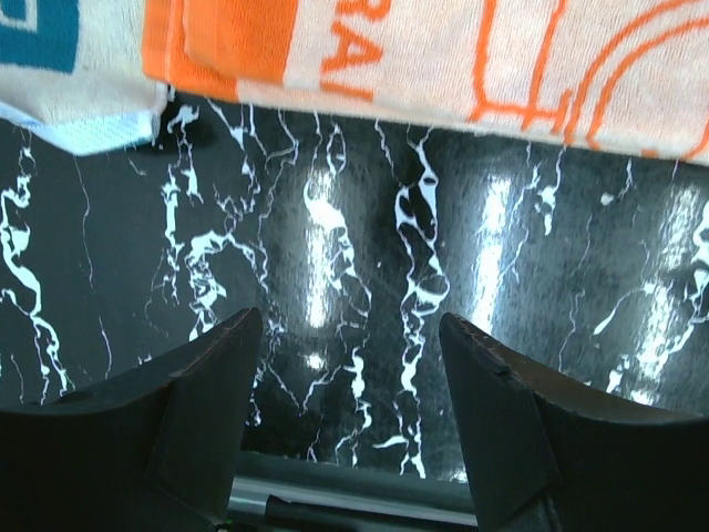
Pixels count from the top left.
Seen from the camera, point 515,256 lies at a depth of 0.251 meters.
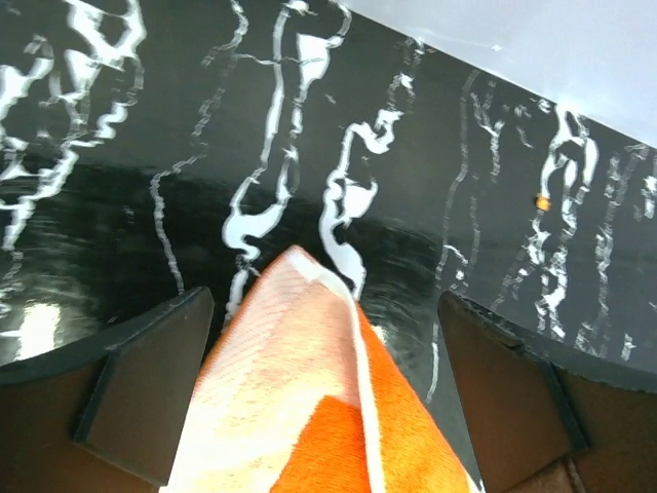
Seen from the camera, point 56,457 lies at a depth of 0.067 meters.
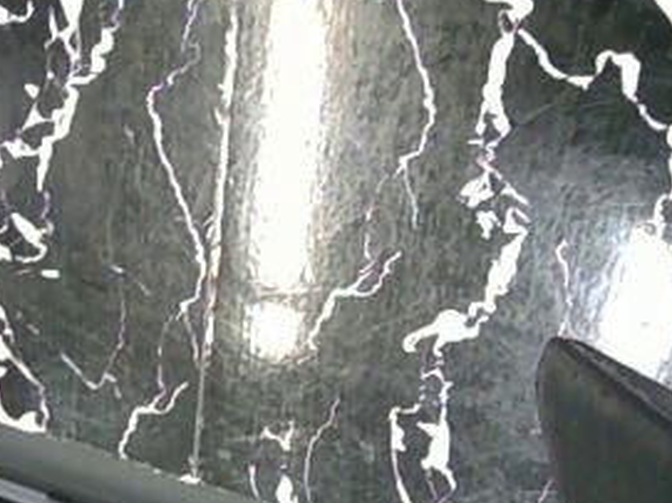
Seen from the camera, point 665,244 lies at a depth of 0.256 meters.
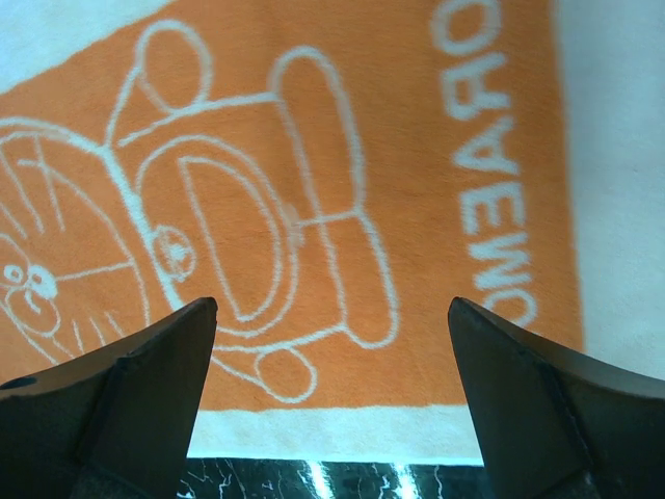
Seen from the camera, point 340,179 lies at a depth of 0.212 meters.
